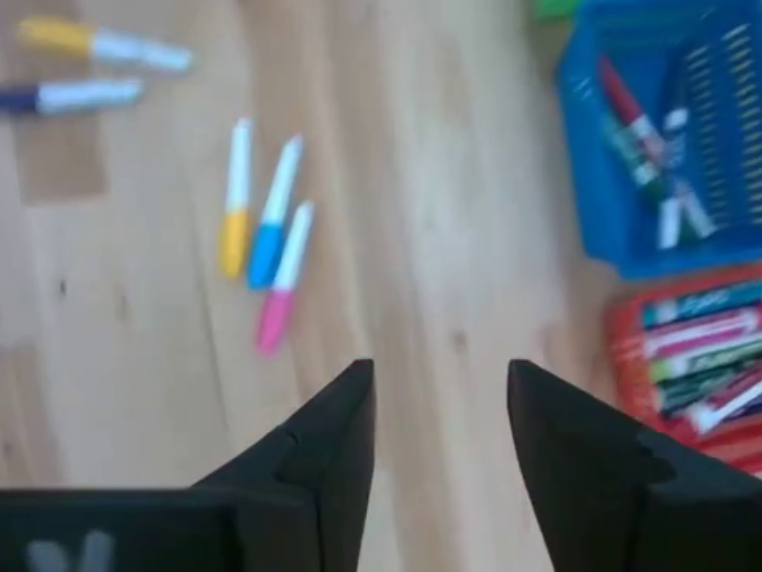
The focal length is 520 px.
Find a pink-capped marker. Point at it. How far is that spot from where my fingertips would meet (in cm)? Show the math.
Where the fingertips would meet: at (443, 377), depth ~ 10.9 cm
Pink-capped marker: at (275, 315), depth ~ 29.7 cm
Ahead = object depth - fingertip depth = 29.7 - 10.9 = 18.8 cm
Right of the fingertips ~ -7.8 cm
Down from the fingertips ~ -0.3 cm
Distance = sqrt(ahead**2 + right**2 + down**2) = sqrt(18.8**2 + (-7.8)**2 + (-0.3)**2) = 20.4 cm
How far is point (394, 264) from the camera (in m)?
0.317
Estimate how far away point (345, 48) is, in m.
0.312
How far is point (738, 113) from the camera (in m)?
0.311
